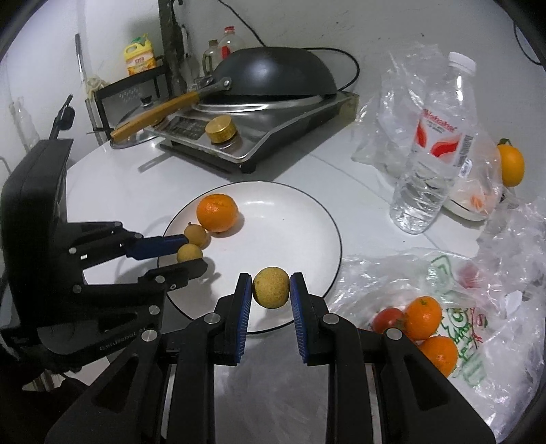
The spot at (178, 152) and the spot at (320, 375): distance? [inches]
17.5 inches
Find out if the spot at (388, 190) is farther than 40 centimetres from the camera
No
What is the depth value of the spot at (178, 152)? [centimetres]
39.6 centimetres
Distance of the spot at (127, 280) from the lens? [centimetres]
19.7 centimetres
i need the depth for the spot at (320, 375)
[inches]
5.2 inches
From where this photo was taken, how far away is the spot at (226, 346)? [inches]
2.6 inches
